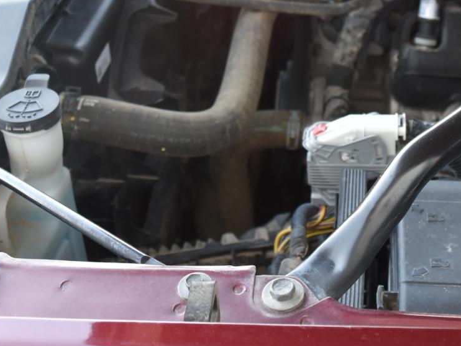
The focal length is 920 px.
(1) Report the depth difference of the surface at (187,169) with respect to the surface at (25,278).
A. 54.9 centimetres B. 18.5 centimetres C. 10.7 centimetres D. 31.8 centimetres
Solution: A. 54.9 centimetres
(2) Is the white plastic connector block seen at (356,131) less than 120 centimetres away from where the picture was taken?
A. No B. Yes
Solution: B. Yes
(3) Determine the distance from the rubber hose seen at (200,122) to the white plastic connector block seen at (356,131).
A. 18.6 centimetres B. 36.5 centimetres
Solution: A. 18.6 centimetres
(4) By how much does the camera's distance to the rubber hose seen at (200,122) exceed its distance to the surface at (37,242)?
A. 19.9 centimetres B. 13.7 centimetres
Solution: B. 13.7 centimetres
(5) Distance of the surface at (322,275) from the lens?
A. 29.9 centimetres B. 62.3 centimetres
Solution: B. 62.3 centimetres
